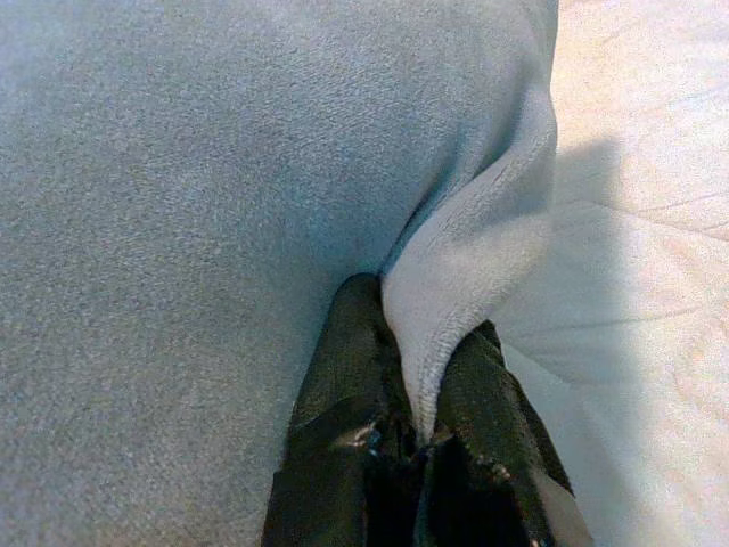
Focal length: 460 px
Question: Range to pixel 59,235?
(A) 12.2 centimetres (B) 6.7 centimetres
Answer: (B) 6.7 centimetres

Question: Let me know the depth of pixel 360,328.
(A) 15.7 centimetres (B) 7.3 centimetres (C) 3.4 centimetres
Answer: (B) 7.3 centimetres

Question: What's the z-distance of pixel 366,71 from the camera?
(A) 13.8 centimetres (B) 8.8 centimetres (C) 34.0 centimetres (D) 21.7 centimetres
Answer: (B) 8.8 centimetres

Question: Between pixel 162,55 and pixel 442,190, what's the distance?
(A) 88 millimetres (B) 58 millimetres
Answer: (B) 58 millimetres

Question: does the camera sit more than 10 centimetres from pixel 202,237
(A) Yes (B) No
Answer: (B) No

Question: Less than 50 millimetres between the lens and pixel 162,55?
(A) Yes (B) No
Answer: (B) No

